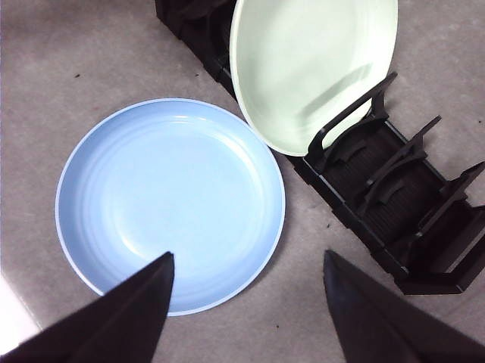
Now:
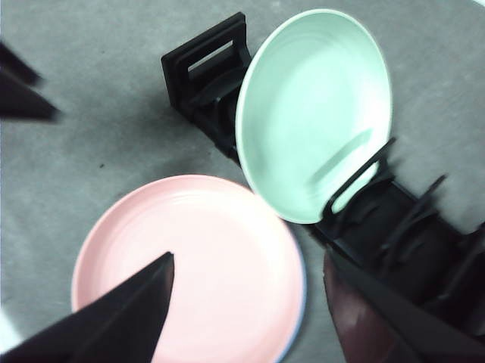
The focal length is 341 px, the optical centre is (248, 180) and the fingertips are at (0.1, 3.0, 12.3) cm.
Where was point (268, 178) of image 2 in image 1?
[259, 105]
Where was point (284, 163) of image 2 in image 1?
[277, 91]
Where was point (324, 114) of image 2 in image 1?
[324, 42]
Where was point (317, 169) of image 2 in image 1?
[309, 101]
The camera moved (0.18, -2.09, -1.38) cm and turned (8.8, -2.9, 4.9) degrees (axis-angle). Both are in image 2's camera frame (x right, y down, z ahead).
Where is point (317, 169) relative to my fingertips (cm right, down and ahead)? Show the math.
In image 1: (309, 101)
Lens distortion: small
With the camera's turn undone = (309, 101) rotated by (-8.8, 2.9, -4.9) degrees = (321, 149)
Parallax in y = 149 − 169 = -20 px
Pixels from centre = 149 − 180 = -31 px
Depth = (focal length × move down − pixels from centre × move ahead) ÷ parallax = (341 × (-2.09) − (-31) × (-1.38)) ÷ (-20) = (-712.69 − 42.78) ÷ (-20) = -755.47 ÷ (-20) = 37.8 cm
Right of the camera = (x − centre x) × depth ÷ focal length = (317 − 248) × 37.8 ÷ 341 = 7.6 cm
Down from the camera = (y − centre y) × depth ÷ focal length = (169 − 180) × 37.8 ÷ 341 = -1.2 cm
Offset = (right, down, depth) − fingertips = (7.6, -1.2, 37.8) − (0.1, 3.0, 12.3) = (7.5, -4.2, 25.5) cm
Is that point where the fingertips would close? no
